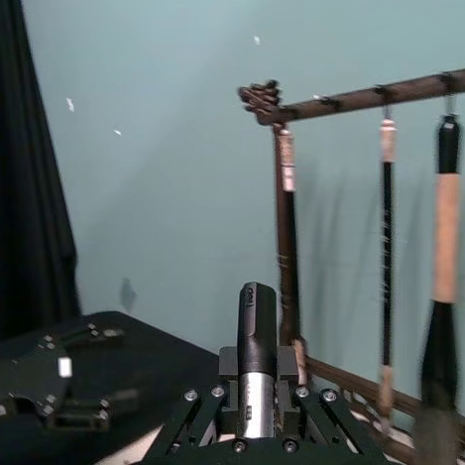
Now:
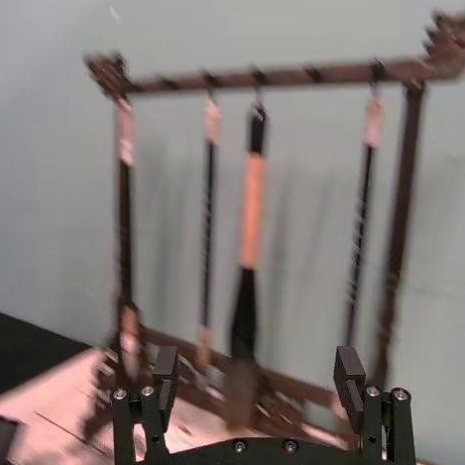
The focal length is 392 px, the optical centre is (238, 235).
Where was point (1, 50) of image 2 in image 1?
[156, 93]
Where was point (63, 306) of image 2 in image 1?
[219, 328]
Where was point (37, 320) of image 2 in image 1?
[195, 340]
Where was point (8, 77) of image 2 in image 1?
[162, 117]
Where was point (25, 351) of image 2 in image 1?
[188, 371]
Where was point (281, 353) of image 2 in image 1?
out of view
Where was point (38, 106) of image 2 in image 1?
[189, 140]
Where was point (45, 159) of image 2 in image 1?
[197, 188]
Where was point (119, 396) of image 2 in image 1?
on the gripper
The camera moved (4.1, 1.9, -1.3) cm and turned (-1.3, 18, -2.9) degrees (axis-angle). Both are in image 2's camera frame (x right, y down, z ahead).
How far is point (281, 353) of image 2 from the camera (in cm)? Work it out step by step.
Match in image 1: out of view, so can't triangulate
Depth ≈ 43.9 cm
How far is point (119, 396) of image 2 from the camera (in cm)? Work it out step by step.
Match in image 1: it moves with the camera, so can't triangulate
Depth ≈ 13.7 cm
